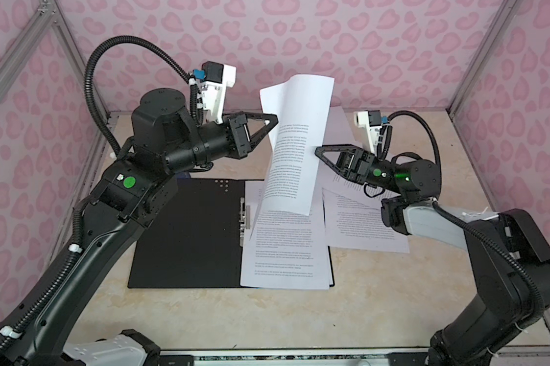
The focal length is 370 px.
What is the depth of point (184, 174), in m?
1.058
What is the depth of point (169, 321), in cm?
82.3
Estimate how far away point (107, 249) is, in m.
0.430
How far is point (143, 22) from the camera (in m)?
1.018
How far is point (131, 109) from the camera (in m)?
1.265
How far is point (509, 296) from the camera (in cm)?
46.2
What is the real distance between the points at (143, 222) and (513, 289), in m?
0.476
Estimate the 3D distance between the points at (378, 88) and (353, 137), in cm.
19.1
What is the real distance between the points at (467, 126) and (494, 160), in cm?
17.0
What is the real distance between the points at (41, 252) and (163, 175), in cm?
68.1
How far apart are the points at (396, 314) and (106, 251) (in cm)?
68.3
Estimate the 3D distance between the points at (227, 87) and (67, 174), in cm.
75.9
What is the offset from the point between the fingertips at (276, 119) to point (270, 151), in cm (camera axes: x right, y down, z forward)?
-1.0, 5.4, 0.4
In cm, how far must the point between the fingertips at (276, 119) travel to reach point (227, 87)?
10.5
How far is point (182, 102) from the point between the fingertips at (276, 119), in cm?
18.8
